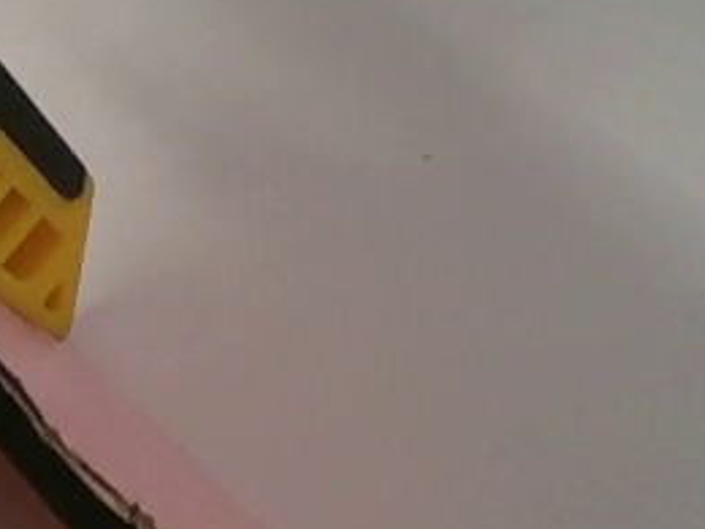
- closer to camera: the spot at pixel column 288, row 478 or the spot at pixel column 443, row 61?
- It looks like the spot at pixel column 288, row 478 is nearer.
- closer to camera: the spot at pixel column 378, row 17 or the spot at pixel column 532, row 305?
- It looks like the spot at pixel column 532, row 305 is nearer.
- closer to camera: the spot at pixel column 592, row 221 or the spot at pixel column 212, row 123?
- It looks like the spot at pixel column 592, row 221 is nearer.
- Tell me the distance from the viewpoint to the spot at pixel column 595, row 52.
- It's roughly 0.261 m from the lens.
